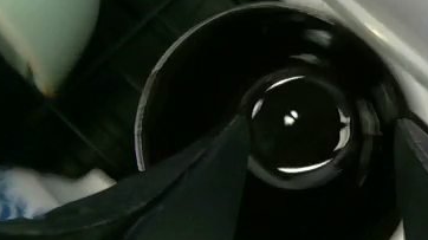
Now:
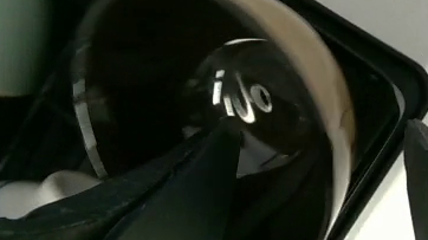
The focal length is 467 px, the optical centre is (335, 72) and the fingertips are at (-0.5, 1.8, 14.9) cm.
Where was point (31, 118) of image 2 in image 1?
[37, 121]
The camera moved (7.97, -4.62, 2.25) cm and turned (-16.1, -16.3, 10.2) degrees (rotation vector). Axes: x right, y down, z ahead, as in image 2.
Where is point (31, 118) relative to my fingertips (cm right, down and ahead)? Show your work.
Same point in image 1: (37, 121)
Lens distortion: small
Corrected for the turn = (37, 121) rotated by (16.1, 16.3, -10.2) degrees = (200, 26)
Shift in x = 200 - 31 = 169 px
Pixels from centre = 200 - 335 = -135 px
Depth = (focal length * move right - pixels from centre * move ahead) / shift = (467 * 7.97 - (-135) * 2.25) / 169 = (3721.99 - (-303.75)) / 169 = 4025.74 / 169 = 23.8 cm
Right of the camera ≈ -15.8 cm
Down from the camera ≈ 2.4 cm
From the fingertips = (right, down, depth) - fingertips = (-15.8, 2.4, 23.8) - (-0.5, 1.8, 14.9) = (-15.3, 0.6, 8.9) cm
Between the fingers? no
